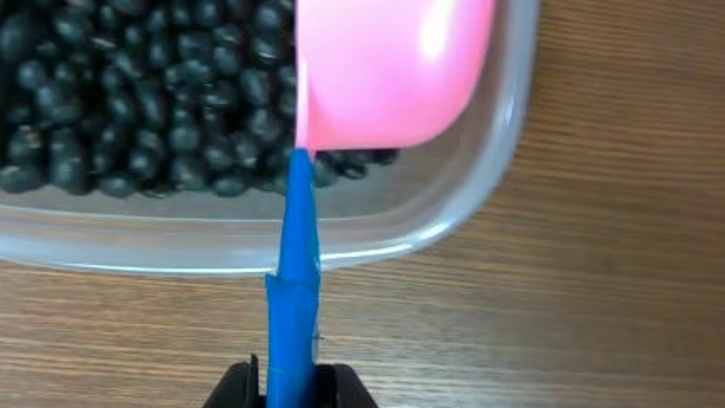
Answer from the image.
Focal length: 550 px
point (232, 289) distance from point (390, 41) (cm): 12.0
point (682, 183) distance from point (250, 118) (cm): 20.4
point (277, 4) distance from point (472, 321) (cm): 15.0
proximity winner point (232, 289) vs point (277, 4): point (277, 4)
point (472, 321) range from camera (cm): 23.2
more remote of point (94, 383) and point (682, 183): point (682, 183)
